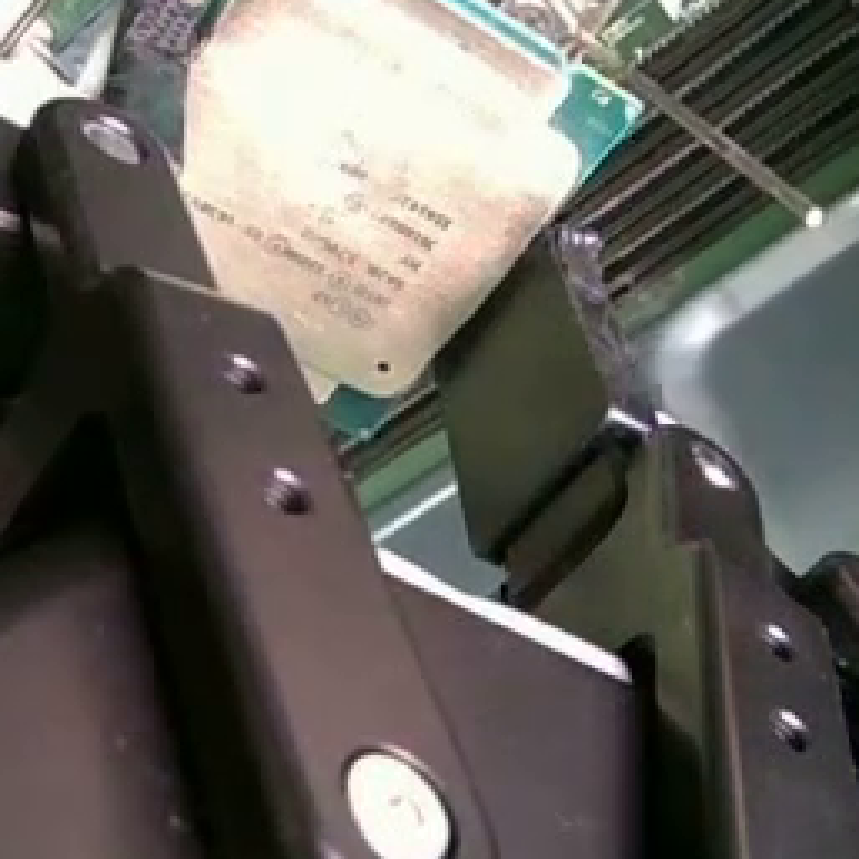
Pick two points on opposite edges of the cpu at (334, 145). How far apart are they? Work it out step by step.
True span ≈ 4.4 cm
Edge pixels: (194, 52), (511, 263)
Span in the image = √((511 - 194)² + (263 - 52)²) = 381 px
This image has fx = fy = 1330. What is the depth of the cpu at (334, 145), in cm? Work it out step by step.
Distance from the camera = focal length · true span / span in the image = 1330 · 4.4 / 381 = 15.4 cm
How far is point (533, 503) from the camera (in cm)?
13.7
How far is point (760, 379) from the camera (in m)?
0.238
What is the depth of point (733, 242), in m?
0.251
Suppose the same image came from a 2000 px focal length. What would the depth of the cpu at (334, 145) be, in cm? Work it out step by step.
Distance from the camera = focal length · true span / span in the image = 2000 · 4.4 / 381 = 23.1 cm
